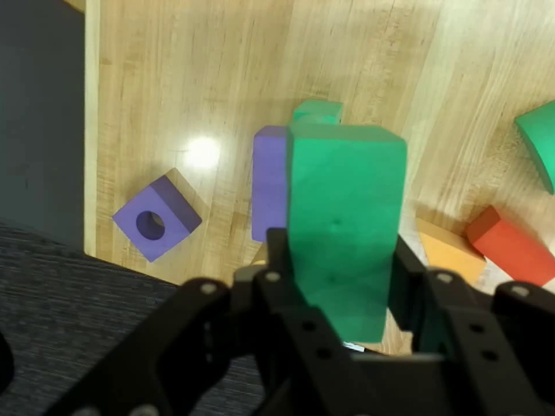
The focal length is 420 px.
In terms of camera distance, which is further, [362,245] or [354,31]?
[354,31]

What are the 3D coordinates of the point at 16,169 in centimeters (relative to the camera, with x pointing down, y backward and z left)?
(-17.4, -183.9, 116.5)

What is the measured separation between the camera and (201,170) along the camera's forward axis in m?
0.497

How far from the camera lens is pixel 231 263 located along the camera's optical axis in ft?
1.757

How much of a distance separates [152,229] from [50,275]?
1.808 m

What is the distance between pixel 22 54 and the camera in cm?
161.9

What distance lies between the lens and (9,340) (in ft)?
7.500

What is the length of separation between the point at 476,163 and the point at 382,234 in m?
0.323

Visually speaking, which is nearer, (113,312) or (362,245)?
(362,245)

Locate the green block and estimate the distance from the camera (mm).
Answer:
(346, 185), 144 mm

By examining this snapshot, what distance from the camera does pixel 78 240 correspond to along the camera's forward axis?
6.231ft

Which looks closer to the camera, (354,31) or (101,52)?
(354,31)

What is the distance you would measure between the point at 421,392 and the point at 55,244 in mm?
2152

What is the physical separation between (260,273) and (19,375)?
2.863 metres

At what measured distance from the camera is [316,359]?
0.085 metres

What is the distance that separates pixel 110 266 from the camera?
6.261 feet

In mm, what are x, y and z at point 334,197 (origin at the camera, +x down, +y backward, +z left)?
(-4, -145, -19)

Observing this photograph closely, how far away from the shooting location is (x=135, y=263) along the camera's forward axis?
1.884 ft
